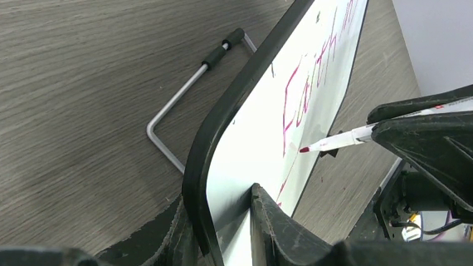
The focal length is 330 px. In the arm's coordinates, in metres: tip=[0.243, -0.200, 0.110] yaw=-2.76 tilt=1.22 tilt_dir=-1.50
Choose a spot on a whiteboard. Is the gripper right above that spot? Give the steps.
Whiteboard: pixel (280, 105)
Going straight down, the gripper lands at: (132, 204)
Error right in the picture ≈ 0.012 m
Error up in the picture ≈ 0.037 m
Picture right, in the arm's axes = (cos(yaw), sin(yaw)) = (cos(-2.76), sin(-2.76)) = (-0.928, -0.372)
Picture up, in the arm's axes = (-sin(yaw), cos(yaw)) = (0.372, -0.928)
Move = error right × picture right + error up × picture up = 0.012 × (-0.928, -0.372) + 0.037 × (0.372, -0.928) = (0.003, -0.039) m
New position = tip + move = (0.243, -0.200) + (0.003, -0.039) = (0.246, -0.239) m
Length of the move = √(0.003² + (-0.039)²) = 0.039 m
Lined up (within 0.02 m)? 0.039 ≥ 0.02, so no
